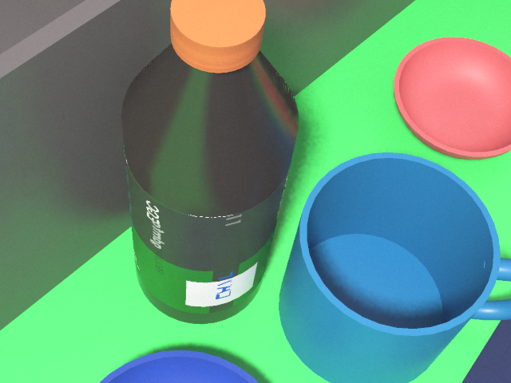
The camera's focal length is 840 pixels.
The bowl at pixel 457,97 appears at a camera distance of 49 centimetres.
From the bowl at pixel 457,97 to the spot at pixel 382,225 it is 11 centimetres.
Of the spot at pixel 430,109 and the bottle at pixel 207,161, the shallower in depth is the bottle at pixel 207,161.
Looking at the spot at pixel 398,180 and the spot at pixel 362,10, what sits nearer the lens is the spot at pixel 398,180.
distance from the spot at pixel 398,180 to the bottle at pixel 207,161 is roughly 13 centimetres
The spot at pixel 172,211 has a depth from the camera of 32 centimetres.
